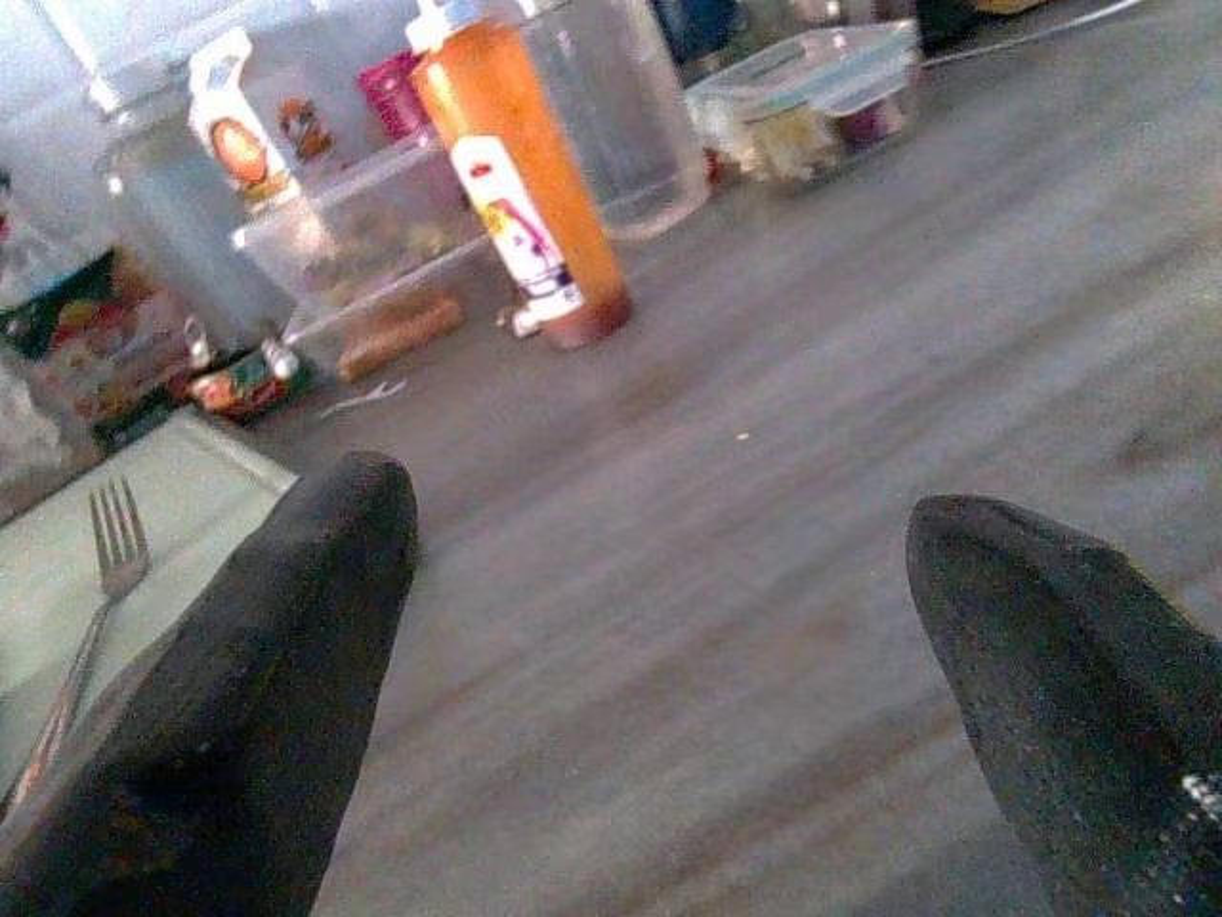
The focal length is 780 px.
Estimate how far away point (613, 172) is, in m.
0.52
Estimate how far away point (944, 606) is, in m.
0.09
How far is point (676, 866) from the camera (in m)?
0.16
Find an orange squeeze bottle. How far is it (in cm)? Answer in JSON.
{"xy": [520, 180], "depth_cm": 36.8}
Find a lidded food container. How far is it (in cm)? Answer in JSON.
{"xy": [814, 86], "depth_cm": 43.5}
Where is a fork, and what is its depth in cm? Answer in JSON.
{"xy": [123, 570], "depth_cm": 35.5}
